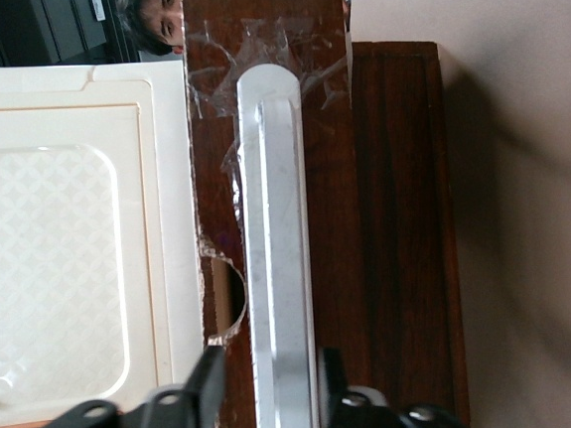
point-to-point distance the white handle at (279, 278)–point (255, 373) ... 0.04m
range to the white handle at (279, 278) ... 0.15m
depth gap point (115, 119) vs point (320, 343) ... 0.12m
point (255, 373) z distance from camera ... 0.16m
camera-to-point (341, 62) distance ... 0.19m
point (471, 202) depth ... 0.28m
